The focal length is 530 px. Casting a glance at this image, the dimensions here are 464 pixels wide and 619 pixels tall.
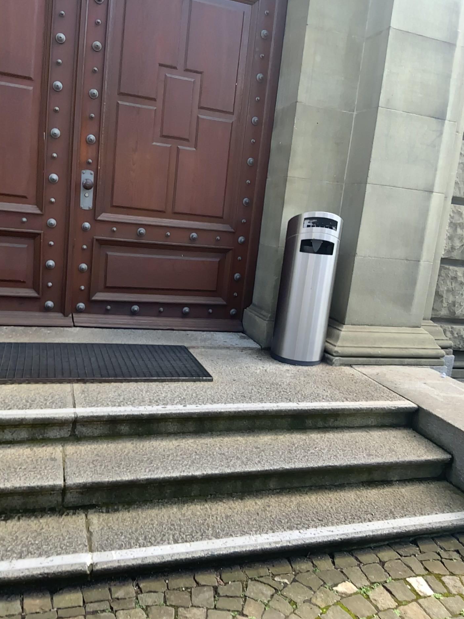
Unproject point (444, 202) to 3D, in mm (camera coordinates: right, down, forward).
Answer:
(1612, -811, 4022)

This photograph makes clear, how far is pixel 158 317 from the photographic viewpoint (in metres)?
4.15

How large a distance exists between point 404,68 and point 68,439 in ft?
10.5

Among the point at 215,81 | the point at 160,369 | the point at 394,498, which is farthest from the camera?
the point at 215,81

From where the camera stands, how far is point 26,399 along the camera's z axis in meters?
2.58

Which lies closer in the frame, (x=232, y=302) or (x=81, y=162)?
(x=81, y=162)

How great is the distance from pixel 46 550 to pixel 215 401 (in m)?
1.10

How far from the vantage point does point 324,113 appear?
3831mm

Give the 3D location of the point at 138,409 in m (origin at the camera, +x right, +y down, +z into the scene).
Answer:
(-0.47, 0.50, 2.65)

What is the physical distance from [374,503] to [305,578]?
0.60 metres

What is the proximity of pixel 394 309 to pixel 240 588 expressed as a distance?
8.43 feet

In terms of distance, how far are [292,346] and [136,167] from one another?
1.74 meters

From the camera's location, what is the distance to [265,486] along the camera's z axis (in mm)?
2562

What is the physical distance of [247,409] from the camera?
2.80 meters

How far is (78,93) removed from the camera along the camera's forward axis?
3.62 m

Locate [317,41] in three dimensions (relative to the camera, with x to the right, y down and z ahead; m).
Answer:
(0.61, -1.90, 3.73)

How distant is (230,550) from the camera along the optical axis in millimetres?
2140

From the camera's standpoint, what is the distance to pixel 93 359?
3170mm

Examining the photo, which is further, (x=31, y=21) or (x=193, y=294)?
(x=193, y=294)

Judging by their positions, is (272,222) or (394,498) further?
(272,222)

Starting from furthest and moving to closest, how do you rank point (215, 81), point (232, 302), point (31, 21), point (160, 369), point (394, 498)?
point (232, 302) → point (215, 81) → point (31, 21) → point (160, 369) → point (394, 498)

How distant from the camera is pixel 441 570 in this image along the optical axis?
7.41 ft

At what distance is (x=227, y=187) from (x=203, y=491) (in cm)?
248
